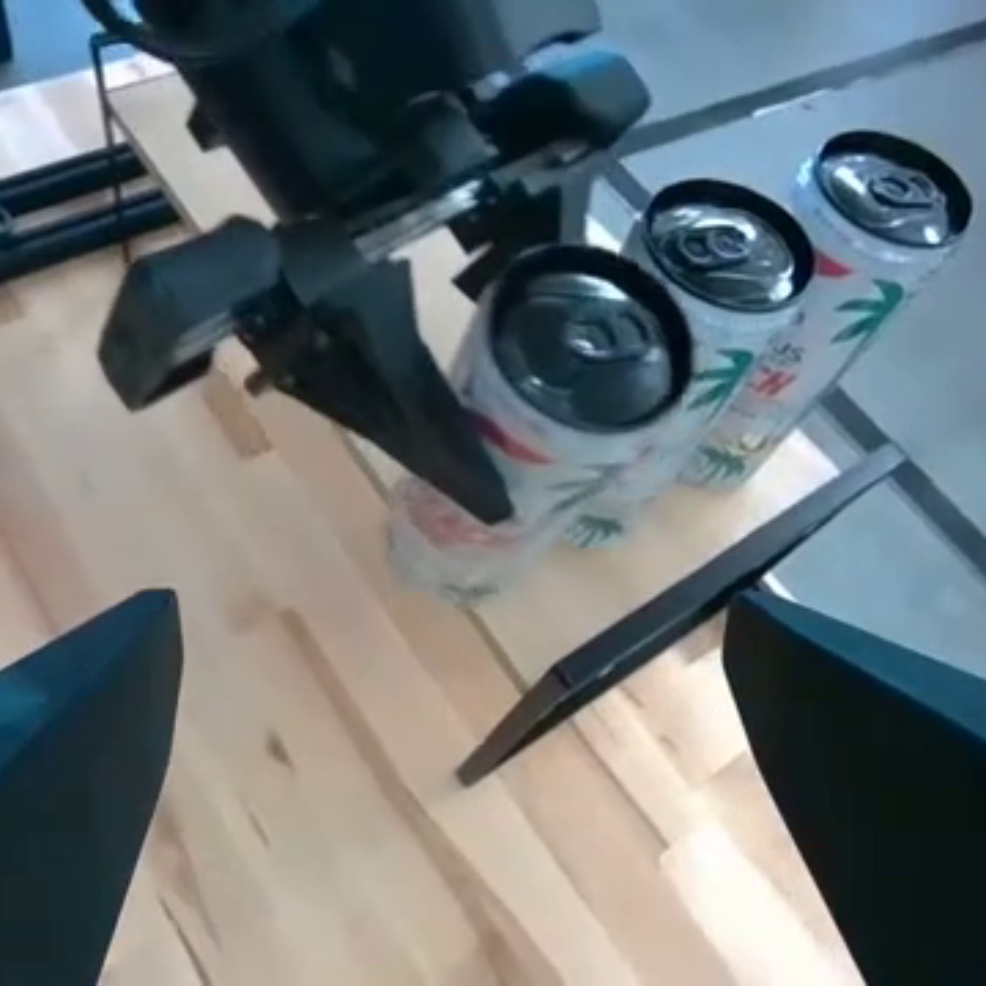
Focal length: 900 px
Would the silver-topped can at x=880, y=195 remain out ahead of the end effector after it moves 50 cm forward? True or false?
False
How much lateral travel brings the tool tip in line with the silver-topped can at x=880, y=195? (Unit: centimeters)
right 15.4
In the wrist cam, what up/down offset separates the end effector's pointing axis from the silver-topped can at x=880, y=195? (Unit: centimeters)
up 4.3
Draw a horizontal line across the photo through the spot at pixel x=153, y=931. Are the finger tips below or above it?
Above
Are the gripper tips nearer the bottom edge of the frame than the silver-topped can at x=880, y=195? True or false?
True
